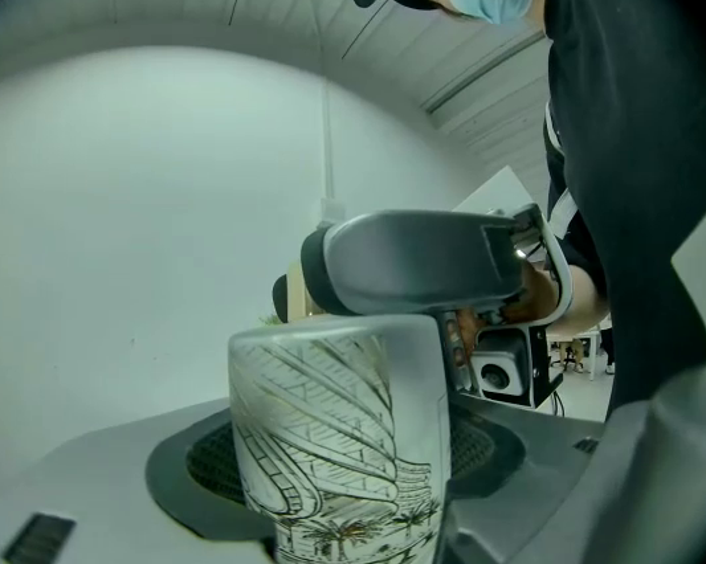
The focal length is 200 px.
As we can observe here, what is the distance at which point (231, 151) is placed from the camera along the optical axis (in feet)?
1.66

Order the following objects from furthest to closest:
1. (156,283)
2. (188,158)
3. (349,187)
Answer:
(349,187)
(188,158)
(156,283)

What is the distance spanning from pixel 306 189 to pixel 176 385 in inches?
26.48

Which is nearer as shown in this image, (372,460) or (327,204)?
(372,460)

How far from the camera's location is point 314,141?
2.262 ft

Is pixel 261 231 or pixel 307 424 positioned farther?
pixel 261 231

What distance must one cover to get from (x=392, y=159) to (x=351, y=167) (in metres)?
0.31

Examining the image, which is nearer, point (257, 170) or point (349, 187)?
point (257, 170)

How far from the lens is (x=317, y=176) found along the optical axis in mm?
663

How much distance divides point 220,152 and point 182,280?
40.6cm

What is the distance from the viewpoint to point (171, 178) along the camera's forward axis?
0.40 m

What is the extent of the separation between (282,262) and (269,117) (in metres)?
0.58

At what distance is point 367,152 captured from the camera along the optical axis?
841mm

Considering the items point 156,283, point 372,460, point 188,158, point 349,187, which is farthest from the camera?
point 349,187

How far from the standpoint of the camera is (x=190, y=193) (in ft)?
1.40

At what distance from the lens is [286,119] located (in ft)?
2.10

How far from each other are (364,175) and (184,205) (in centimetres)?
66.7

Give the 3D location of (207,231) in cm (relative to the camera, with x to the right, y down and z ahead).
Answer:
(-37.5, -13.9, 44.2)

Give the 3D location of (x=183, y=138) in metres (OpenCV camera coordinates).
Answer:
(-0.512, -0.458, 0.429)

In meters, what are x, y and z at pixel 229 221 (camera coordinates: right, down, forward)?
(-0.329, -0.168, 0.478)

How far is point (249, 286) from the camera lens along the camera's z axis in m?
0.48

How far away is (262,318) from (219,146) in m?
0.55

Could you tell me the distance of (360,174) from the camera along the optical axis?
0.79m
